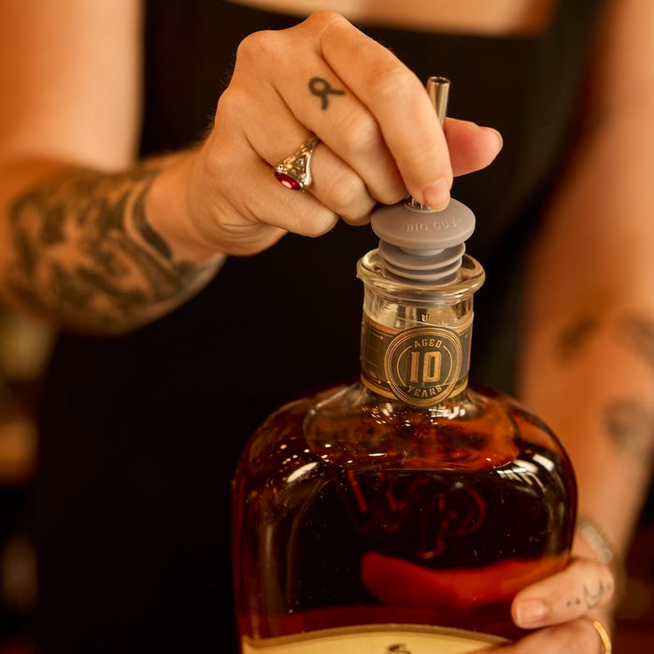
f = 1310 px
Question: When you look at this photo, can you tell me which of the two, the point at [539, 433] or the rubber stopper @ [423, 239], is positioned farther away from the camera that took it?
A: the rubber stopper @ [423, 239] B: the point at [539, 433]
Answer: B

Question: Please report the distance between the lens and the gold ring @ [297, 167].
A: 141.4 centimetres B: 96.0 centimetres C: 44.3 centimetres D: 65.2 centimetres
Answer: C

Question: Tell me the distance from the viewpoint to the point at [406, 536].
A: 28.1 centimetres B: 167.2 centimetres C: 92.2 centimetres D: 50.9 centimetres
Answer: D

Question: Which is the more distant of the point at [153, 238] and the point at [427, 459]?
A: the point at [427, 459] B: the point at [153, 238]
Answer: B

